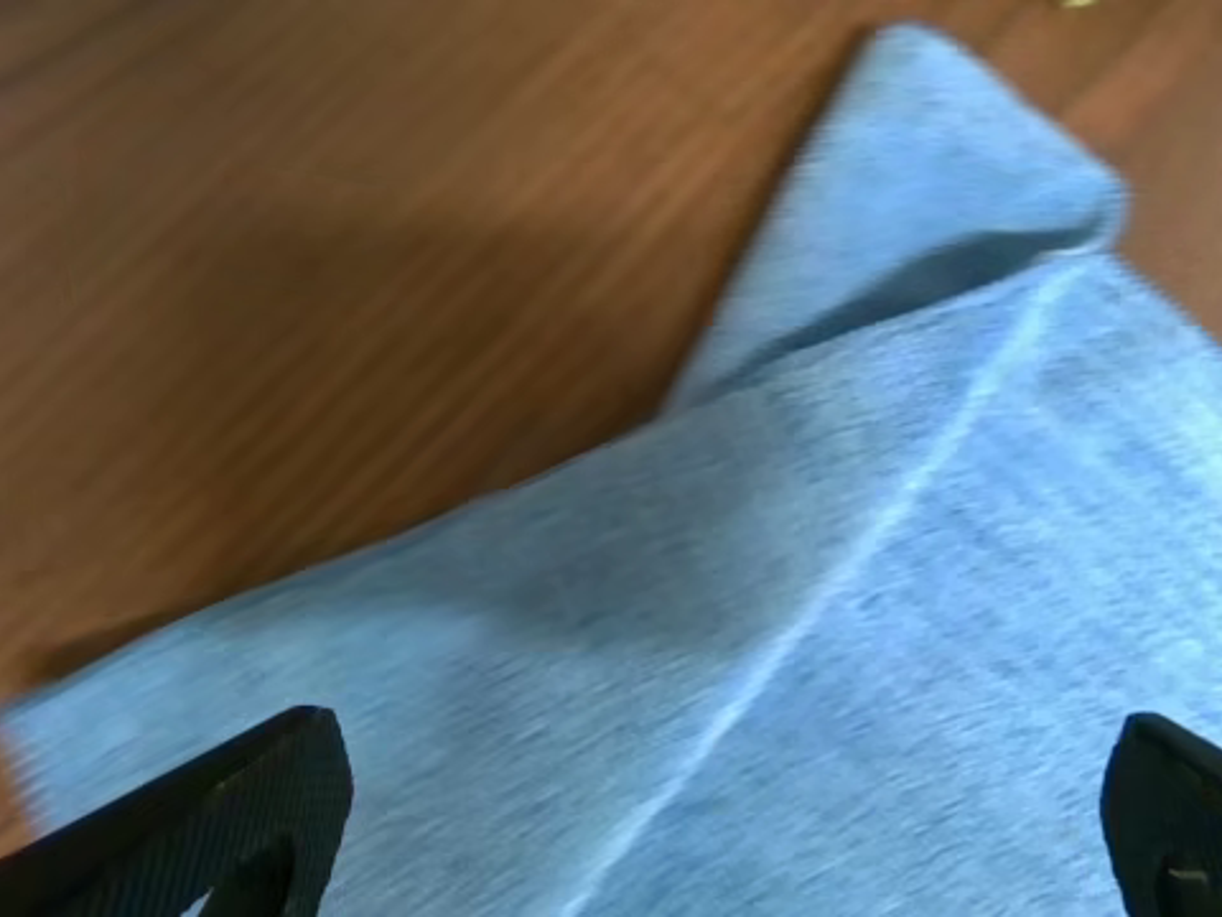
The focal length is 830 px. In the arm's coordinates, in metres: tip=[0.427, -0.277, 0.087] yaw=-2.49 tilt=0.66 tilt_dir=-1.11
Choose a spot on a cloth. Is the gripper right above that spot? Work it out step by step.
Cloth: pixel (739, 678)
Where the gripper would land: (654, 686)
Error right in the image ≈ 0.020 m
Error up in the image ≈ 0.001 m
Image right, in the arm's axes = (cos(yaw), sin(yaw)) = (cos(-2.49), sin(-2.49)) = (-0.795, -0.606)
Image up, in the arm's axes = (-sin(yaw), cos(yaw)) = (0.606, -0.795)
Move = error right × image right + error up × image up = 0.020 × (-0.795, -0.606) + 0.001 × (0.606, -0.795) = (-0.015, -0.013) m
Target = tip + move = (0.427, -0.277) + (-0.015, -0.013) = (0.412, -0.290) m
Distance to move = √((-0.015)² + (-0.013)²) = 0.01985 m
Lined up (within 0.02 m)? 0.01985 < 0.02, so yes
